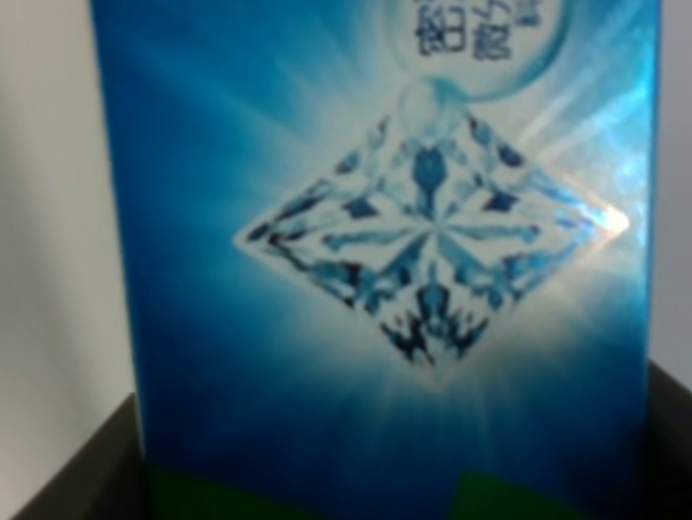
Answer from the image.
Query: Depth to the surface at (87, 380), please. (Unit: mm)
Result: Looking through the camera, the surface at (87, 380) is about 220 millimetres away.
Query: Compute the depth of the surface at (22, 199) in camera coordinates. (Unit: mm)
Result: The camera is separated from the surface at (22, 199) by 215 millimetres.
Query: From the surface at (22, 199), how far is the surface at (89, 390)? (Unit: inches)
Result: The vector from the surface at (22, 199) to the surface at (89, 390) has a length of 2.0 inches.
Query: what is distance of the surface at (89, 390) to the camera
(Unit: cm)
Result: The distance from the camera to the surface at (89, 390) is 22.0 centimetres.
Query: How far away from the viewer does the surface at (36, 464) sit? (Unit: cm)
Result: Along the camera's viewing axis, the surface at (36, 464) is 20.8 centimetres out.
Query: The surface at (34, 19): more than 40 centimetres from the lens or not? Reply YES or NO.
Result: NO.
